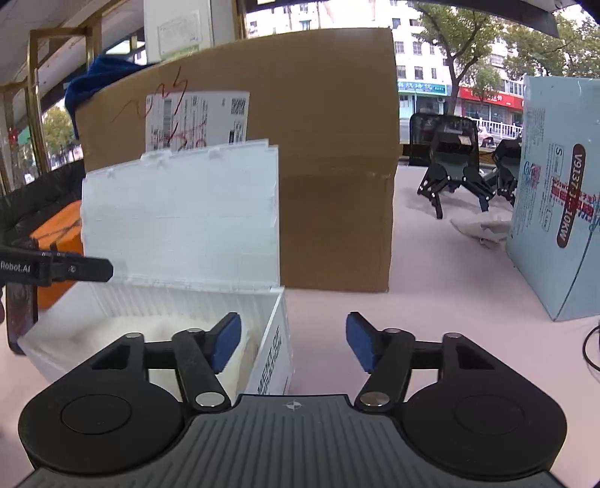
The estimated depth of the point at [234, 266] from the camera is 18.1cm.
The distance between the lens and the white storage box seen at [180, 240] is 18.7cm.
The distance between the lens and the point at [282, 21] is 270.7cm.
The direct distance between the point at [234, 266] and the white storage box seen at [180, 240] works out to 4.5cm.
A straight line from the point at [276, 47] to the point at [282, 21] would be 373.1cm long.
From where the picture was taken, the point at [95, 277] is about 16.6cm away.
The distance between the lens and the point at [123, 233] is 21.0cm.
